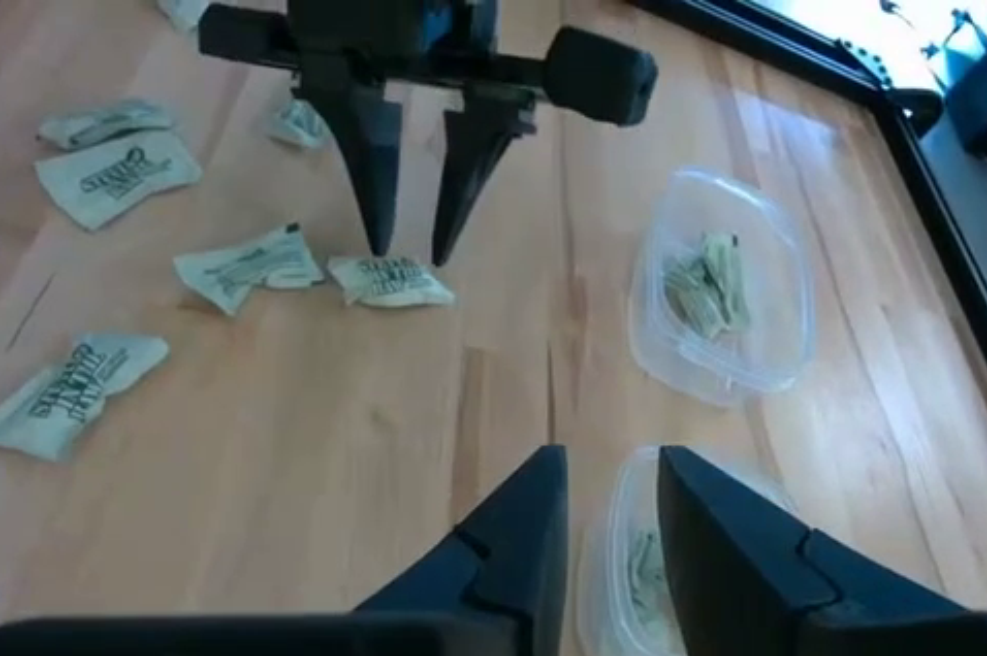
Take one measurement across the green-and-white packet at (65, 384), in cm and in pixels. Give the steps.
Real size ≈ 2.4 cm
Edges: (48, 367), (96, 415)
Size in the image = √((96 - 48)² + (415 - 367)²) = 68 px
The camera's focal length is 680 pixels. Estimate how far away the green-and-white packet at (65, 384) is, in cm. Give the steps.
Distance from the camera = focal length · real size / size in the image = 680 · 2.4 / 68 = 24.0 cm
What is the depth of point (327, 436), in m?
0.268
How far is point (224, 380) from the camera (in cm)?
26.3
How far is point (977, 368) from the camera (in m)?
0.494
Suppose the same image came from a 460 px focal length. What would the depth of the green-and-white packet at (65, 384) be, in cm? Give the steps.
Distance from the camera = focal length · real size / size in the image = 460 · 2.4 / 68 = 16.2 cm
